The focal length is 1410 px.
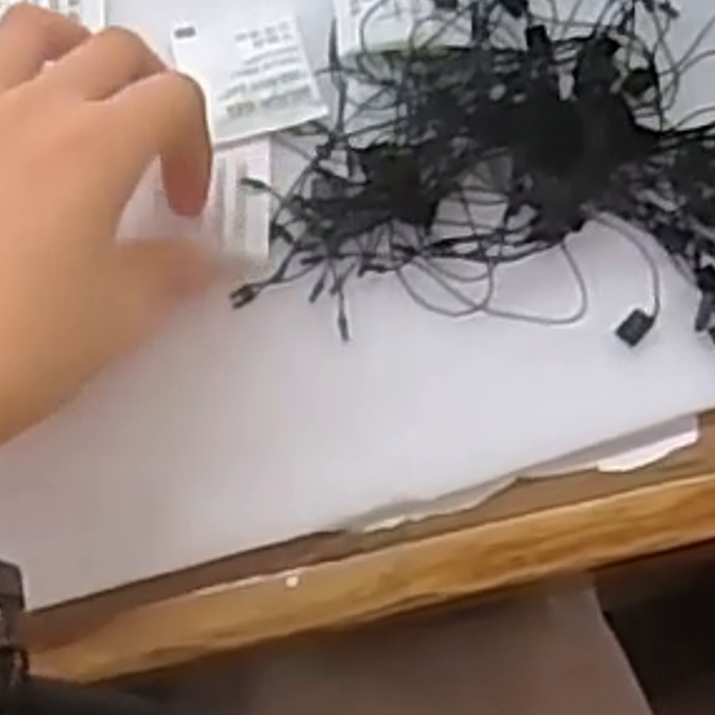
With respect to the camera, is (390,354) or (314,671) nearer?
(390,354)

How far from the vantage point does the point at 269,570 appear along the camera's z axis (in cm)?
38.9

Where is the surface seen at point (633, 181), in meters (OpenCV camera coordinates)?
(0.082, -0.052, 0.426)

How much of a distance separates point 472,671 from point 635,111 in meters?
0.193

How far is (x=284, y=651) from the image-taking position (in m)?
0.501

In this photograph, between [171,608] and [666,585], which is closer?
[171,608]

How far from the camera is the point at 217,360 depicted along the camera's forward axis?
0.397m

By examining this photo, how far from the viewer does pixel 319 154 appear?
0.418 m

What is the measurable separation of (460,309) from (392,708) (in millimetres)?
151

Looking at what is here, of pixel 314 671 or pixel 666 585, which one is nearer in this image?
pixel 314 671

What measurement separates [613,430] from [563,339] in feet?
0.096

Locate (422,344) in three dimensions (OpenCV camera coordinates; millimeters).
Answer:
(18, -4, 406)

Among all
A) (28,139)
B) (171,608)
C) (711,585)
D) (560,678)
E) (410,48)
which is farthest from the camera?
(711,585)

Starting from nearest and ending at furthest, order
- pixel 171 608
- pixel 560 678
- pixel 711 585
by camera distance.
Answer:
pixel 171 608, pixel 560 678, pixel 711 585

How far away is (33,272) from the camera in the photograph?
0.315 meters

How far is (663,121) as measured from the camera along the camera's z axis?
431 mm

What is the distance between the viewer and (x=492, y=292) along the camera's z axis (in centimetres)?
40.9

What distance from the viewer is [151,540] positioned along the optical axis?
0.383 meters

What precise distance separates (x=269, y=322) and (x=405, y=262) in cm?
4.4

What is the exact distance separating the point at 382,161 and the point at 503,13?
0.202ft

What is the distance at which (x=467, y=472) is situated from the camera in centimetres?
39.9

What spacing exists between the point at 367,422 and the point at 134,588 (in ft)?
0.260

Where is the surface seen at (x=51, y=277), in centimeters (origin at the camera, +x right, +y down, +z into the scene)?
(-7.0, -1.8, 32.0)
